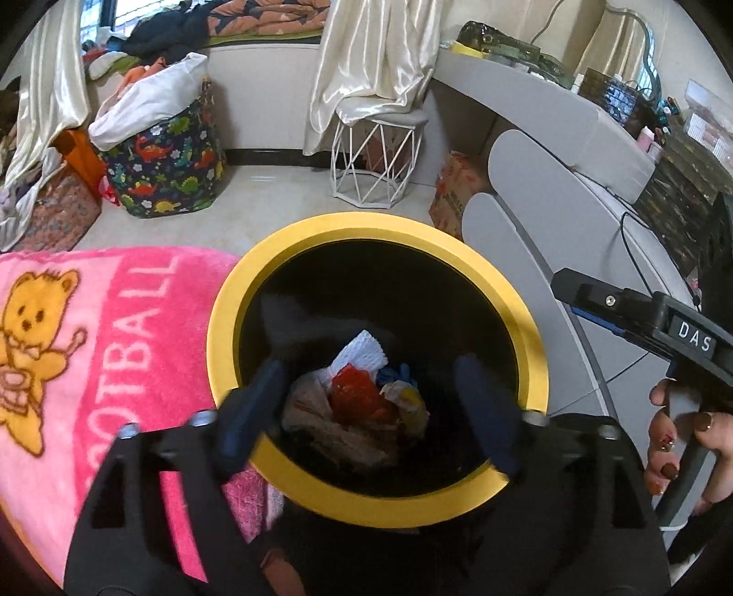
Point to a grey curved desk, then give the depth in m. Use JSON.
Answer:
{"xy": [572, 220], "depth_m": 0.396}

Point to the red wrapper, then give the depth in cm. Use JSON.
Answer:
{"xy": [354, 394], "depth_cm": 36.2}

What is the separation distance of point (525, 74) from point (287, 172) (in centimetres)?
112.6

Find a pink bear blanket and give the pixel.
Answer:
(92, 348)

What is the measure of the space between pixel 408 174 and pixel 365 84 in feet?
1.43

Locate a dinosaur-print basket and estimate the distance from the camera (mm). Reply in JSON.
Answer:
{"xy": [165, 169], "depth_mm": 746}

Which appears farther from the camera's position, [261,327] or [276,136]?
[276,136]

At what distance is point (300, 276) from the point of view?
0.26 m

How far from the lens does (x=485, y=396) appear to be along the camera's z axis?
0.09 m

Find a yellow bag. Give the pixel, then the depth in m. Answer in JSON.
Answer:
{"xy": [409, 399], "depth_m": 0.357}

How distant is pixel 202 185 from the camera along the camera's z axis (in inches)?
36.48

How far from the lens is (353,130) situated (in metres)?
0.97

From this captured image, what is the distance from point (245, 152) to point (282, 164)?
0.674 feet

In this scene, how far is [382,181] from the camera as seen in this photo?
1270 mm

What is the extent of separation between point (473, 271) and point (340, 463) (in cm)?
26.9

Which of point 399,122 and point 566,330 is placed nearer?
point 566,330

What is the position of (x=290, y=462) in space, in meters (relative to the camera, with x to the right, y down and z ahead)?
(-0.041, 0.093, 0.129)

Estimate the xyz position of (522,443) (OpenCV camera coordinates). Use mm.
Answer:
(45, 43, 63)

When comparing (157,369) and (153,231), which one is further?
(153,231)

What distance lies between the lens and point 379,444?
31.5cm

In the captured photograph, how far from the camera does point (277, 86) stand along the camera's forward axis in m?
0.95

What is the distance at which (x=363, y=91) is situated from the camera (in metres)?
0.92

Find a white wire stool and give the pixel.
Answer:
(375,160)
